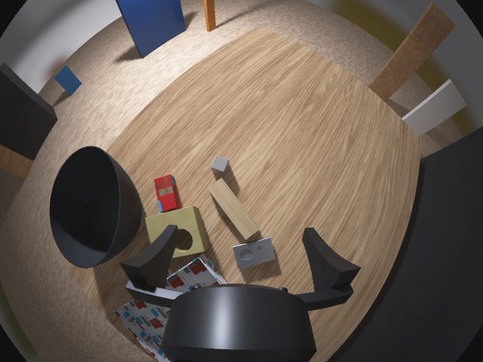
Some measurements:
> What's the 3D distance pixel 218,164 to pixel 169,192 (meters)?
approximately 0.093m
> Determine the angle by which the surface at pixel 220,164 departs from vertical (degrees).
approximately 90°
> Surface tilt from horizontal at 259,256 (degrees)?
approximately 0°
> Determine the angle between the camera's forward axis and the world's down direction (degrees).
approximately 14°
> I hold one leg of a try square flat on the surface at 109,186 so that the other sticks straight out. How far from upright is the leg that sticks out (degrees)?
approximately 0°
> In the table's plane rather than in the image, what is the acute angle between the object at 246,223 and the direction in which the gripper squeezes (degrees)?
approximately 52°
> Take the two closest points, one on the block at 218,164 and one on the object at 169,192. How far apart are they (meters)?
approximately 0.069m
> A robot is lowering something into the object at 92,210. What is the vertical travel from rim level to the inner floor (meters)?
approximately 0.097m
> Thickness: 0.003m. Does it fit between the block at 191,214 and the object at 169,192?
yes
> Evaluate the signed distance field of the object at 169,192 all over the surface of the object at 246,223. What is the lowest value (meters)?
approximately 0.055m
